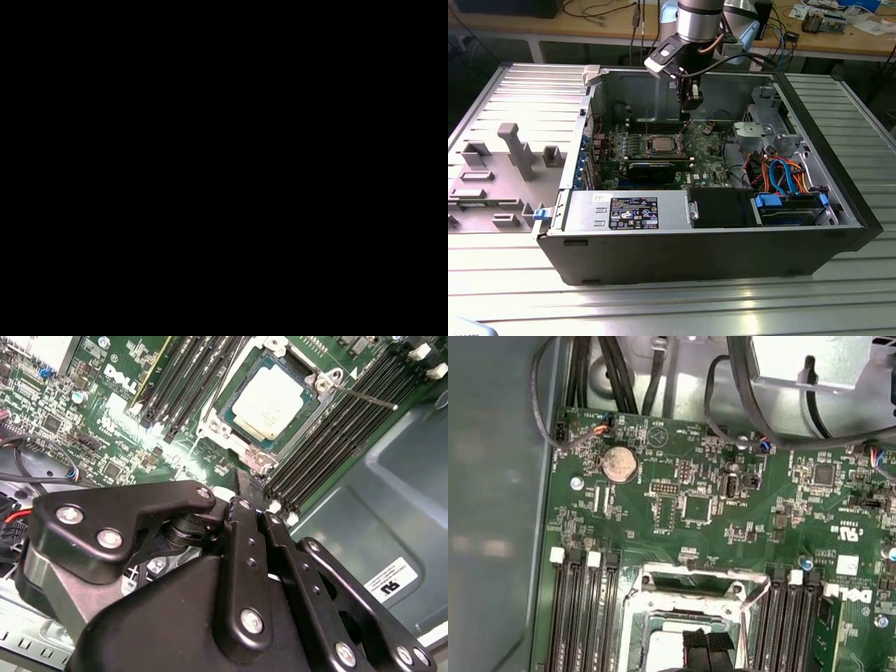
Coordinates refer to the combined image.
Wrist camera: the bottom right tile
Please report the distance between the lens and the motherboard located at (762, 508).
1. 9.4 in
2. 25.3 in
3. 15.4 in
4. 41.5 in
1. 9.4 in
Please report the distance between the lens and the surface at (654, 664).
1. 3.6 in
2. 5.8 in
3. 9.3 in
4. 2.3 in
3. 9.3 in
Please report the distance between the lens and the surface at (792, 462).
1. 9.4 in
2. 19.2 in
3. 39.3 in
1. 9.4 in
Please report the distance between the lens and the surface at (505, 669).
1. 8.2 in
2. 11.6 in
1. 8.2 in
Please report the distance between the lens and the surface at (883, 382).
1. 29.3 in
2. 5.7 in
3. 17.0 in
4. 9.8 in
4. 9.8 in
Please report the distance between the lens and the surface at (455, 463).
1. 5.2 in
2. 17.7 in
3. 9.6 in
1. 5.2 in
